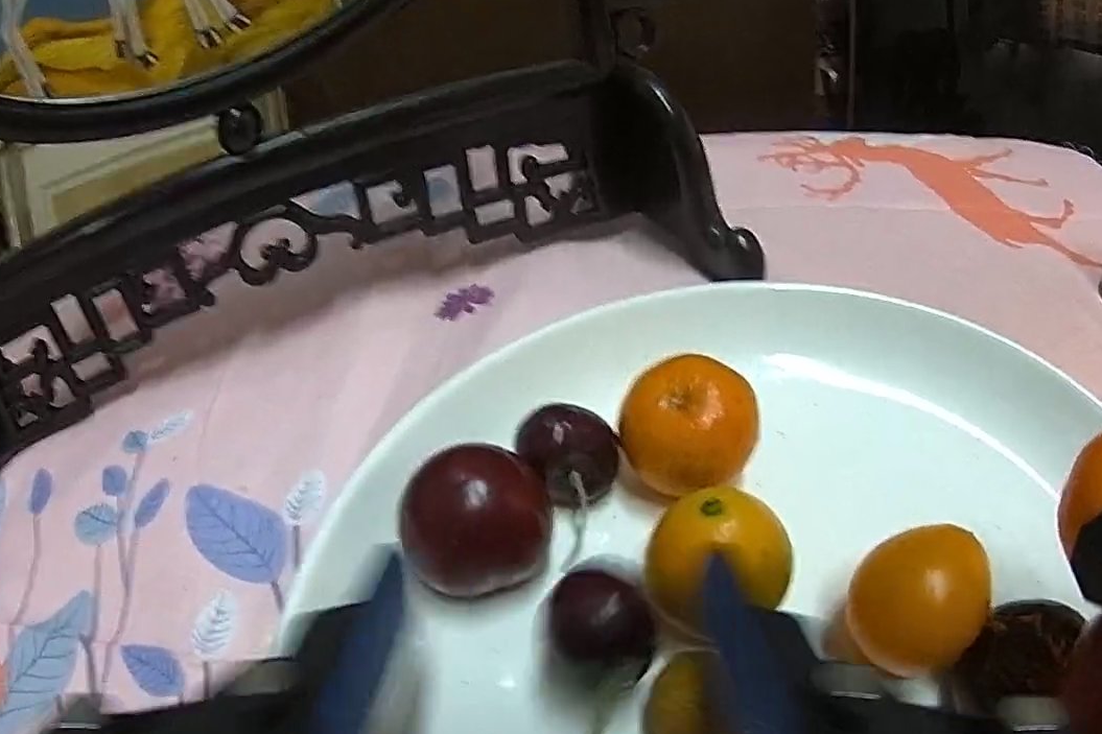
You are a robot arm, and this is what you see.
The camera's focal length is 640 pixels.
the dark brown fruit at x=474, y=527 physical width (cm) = 3.8
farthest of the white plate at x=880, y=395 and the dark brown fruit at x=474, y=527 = white plate
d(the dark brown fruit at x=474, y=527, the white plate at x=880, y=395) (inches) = 5.7
